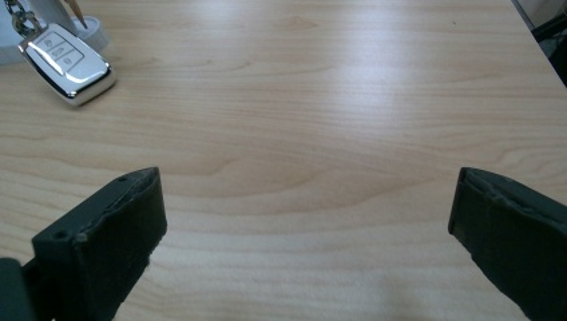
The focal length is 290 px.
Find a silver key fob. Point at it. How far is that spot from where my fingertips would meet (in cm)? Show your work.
Where the fingertips would meet: pixel (305, 177), depth ≈ 11.2 cm
Silver key fob: pixel (70, 64), depth ≈ 20.8 cm
Ahead = object depth - fingertip depth = 20.8 - 11.2 = 9.6 cm
Right of the fingertips ≈ -16.2 cm
Down from the fingertips ≈ -7.5 cm
Straight-line distance = √(ahead² + right² + down²) = √(9.6² + (-16.2)² + (-7.5)²) = 20.3 cm
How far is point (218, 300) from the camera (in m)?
0.122
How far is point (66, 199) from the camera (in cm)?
16.1
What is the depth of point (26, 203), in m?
0.162
